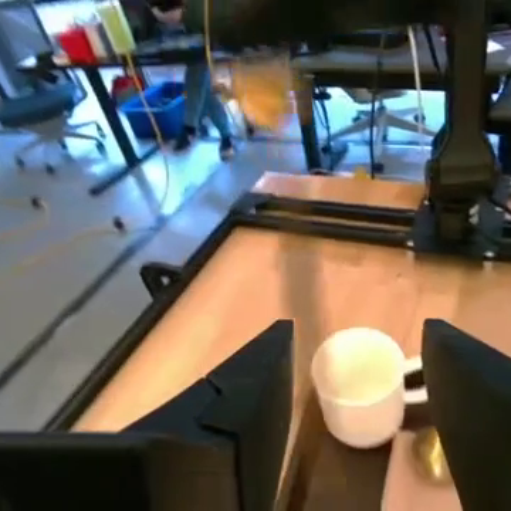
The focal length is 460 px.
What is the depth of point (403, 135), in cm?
256.5
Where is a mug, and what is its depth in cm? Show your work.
Location: (359, 386)
Opposite edges: (359, 327), (359, 447)
Size in pixels = 447 - 327 = 120 px
Real size ≈ 11.6 cm
Distance = focal length · real size / size in pixels = 460 · 11.6 / 120 = 44.5 cm
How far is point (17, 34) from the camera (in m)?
3.088
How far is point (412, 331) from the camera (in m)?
0.563
